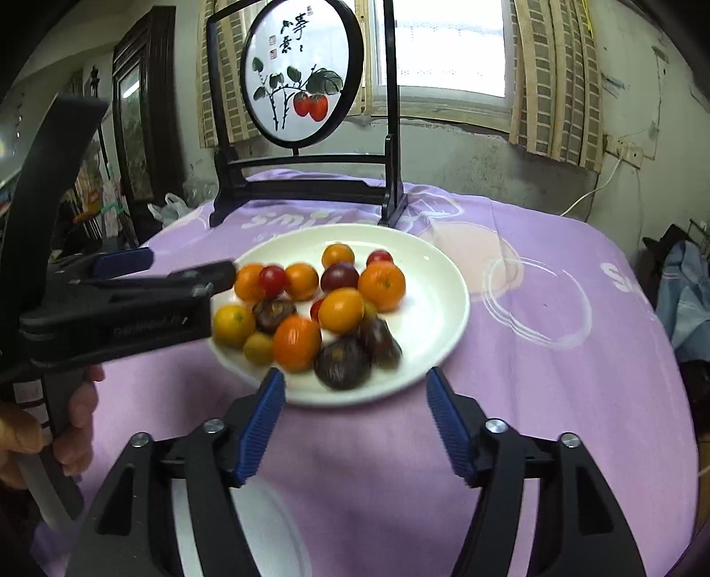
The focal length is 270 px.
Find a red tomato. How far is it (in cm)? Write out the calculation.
Location: (272, 277)
Edge pixels: (261, 286), (286, 275)
Size in pixels = √((286 - 261)² + (286 - 275)²) = 27 px
Real size ≈ 2.6 cm
Distance = focal length · real size / size in pixels = 270 · 2.6 / 27 = 26.0 cm
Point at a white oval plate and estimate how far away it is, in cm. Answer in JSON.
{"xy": [430, 319], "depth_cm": 25.2}
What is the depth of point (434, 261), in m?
0.296
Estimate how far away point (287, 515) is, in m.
0.135
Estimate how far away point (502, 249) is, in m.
0.330
